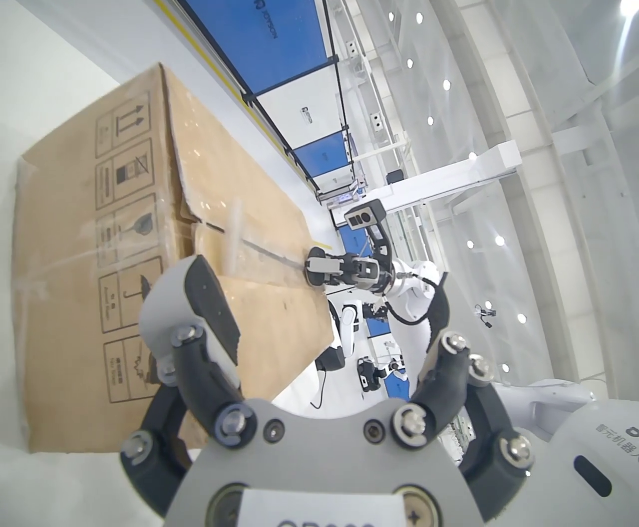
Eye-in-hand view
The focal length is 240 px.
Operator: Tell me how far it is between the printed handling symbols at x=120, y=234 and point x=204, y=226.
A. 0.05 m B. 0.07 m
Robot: A
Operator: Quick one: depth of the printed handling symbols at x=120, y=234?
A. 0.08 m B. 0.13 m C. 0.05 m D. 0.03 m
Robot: B
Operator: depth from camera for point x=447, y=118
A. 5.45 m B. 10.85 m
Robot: A
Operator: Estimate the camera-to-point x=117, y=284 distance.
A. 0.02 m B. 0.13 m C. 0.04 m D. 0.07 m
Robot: B
